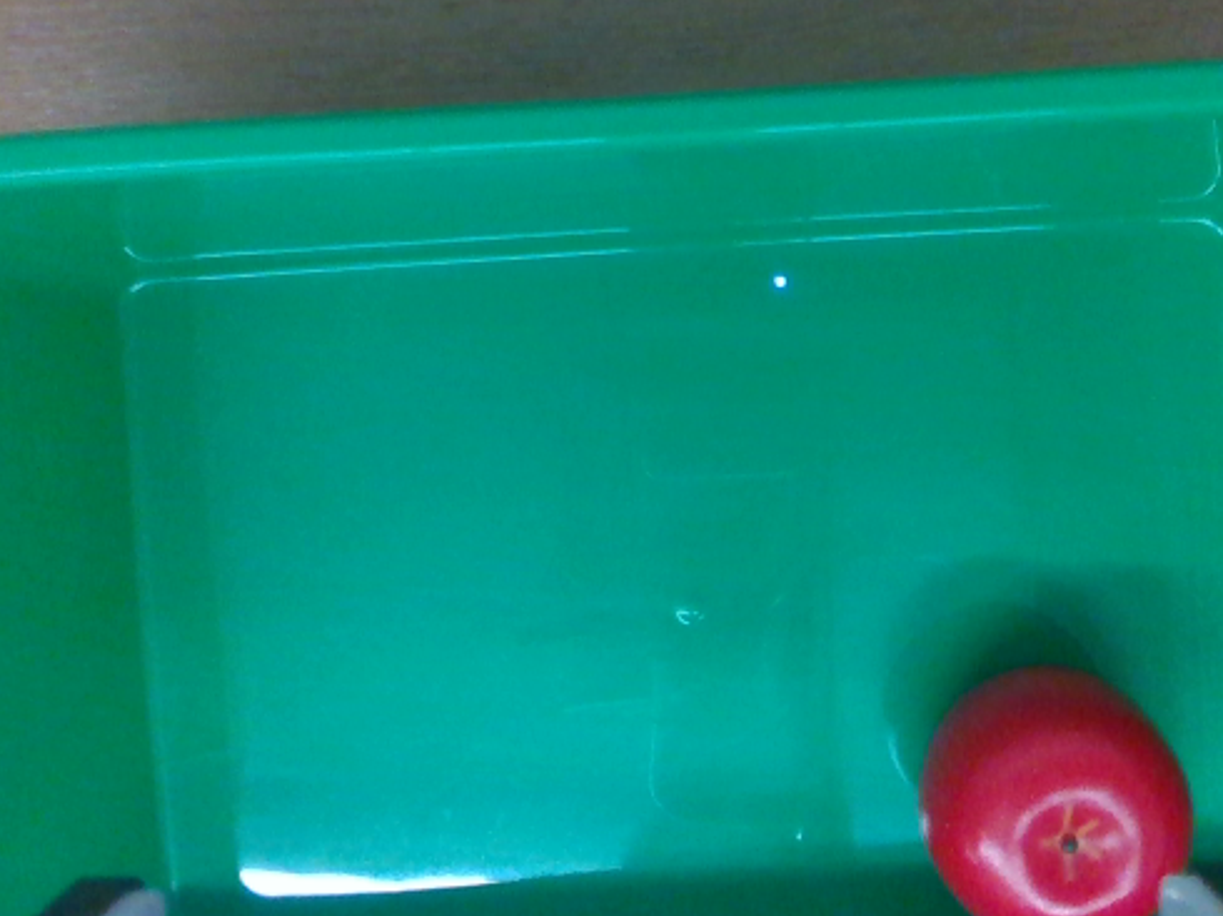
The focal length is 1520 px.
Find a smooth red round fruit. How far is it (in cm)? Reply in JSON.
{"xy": [1054, 797], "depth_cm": 41.2}
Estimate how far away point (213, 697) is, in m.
0.481
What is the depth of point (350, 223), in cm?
42.6
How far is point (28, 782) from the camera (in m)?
0.411
